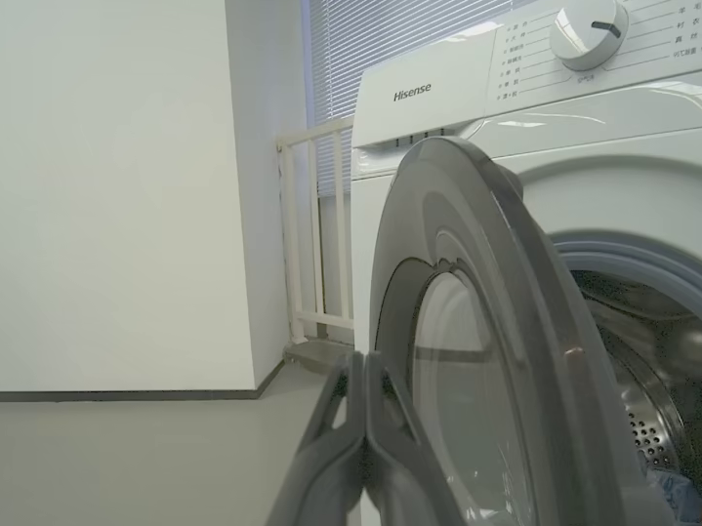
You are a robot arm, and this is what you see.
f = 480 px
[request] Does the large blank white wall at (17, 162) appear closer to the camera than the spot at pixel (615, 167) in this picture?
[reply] No.
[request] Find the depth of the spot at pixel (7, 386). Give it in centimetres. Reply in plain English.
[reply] The spot at pixel (7, 386) sits about 158.0 cm away.
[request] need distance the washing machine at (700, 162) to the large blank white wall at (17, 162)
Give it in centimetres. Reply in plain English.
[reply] ~175.6 cm
